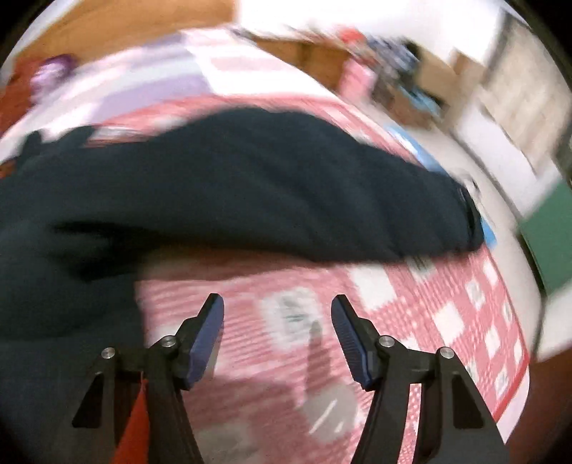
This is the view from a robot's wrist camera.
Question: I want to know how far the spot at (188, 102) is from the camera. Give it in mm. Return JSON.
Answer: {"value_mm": 320}

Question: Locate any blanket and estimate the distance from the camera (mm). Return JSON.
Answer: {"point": [429, 314], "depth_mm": 168}

